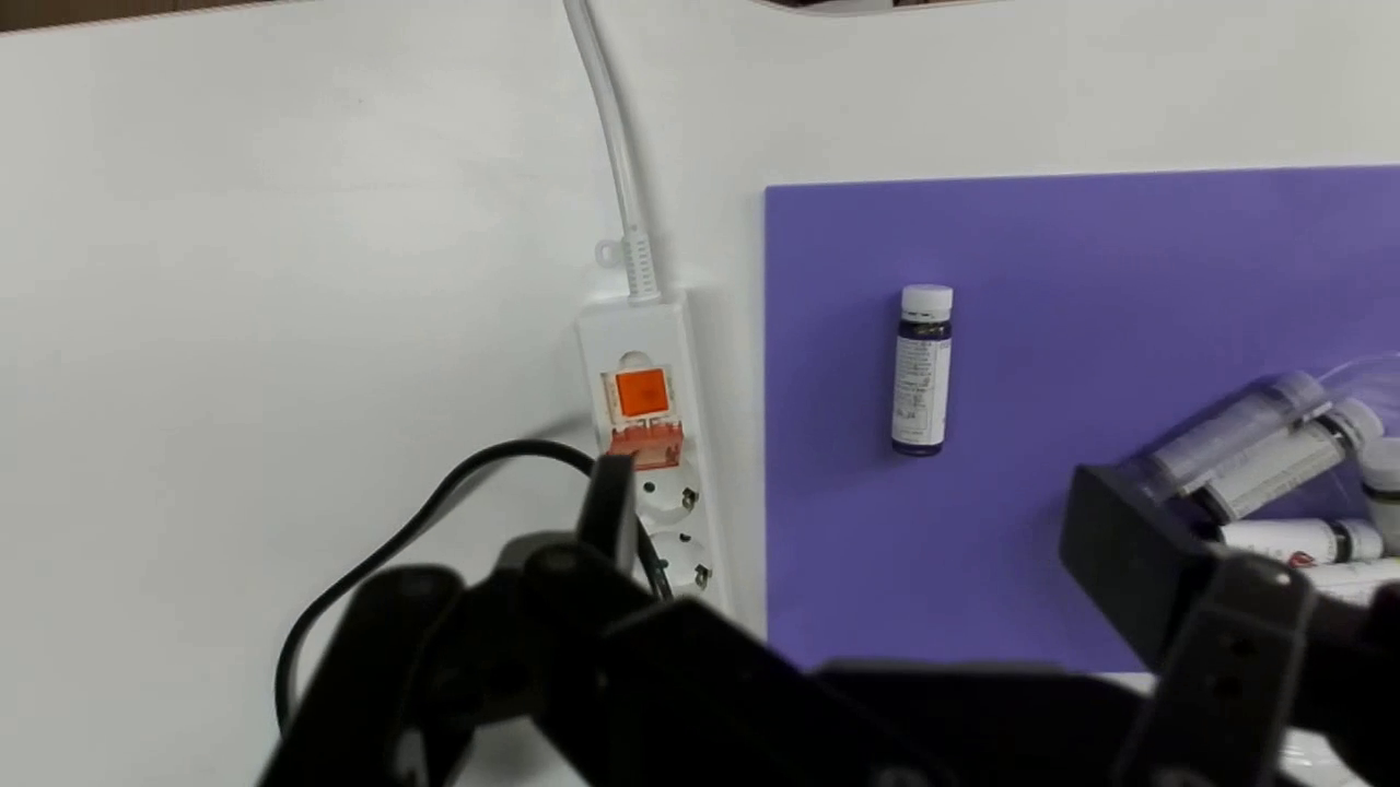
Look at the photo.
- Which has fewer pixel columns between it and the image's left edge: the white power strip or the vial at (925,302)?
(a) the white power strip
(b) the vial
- a
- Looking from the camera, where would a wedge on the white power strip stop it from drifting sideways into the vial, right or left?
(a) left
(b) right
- b
